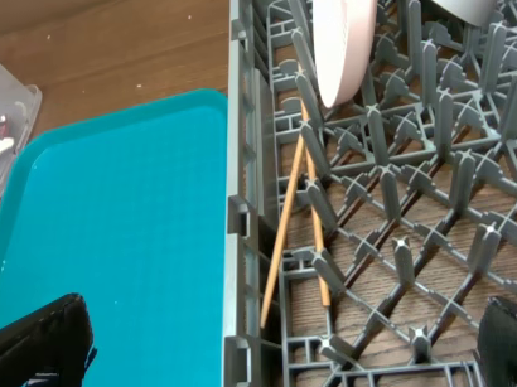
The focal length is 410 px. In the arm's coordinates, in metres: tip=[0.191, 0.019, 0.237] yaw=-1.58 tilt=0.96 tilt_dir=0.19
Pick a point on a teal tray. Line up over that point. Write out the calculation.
Teal tray: at (107, 232)
Where the gripper would land: (371, 369)
Error right in the image ≈ -0.268 m
Error up in the image ≈ 0.134 m
Image right, in the arm's axes = (cos(yaw), sin(yaw)) = (cos(-1.58), sin(-1.58)) = (-0.009, -1.000)
Image up, in the arm's axes = (-sin(yaw), cos(yaw)) = (1.000, -0.009)
Move = error right × image right + error up × image up = -0.268 × (-0.009, -1.000) + 0.134 × (1.000, -0.009) = (0.136, 0.267) m
Target = tip + move = (0.191, 0.019) + (0.136, 0.267) = (0.327, 0.286) m
Length of the move = √(0.136² + 0.267²) = 0.300 m
Lined up before moving (within 0.02 m)? 0.300 ≥ 0.02, so no
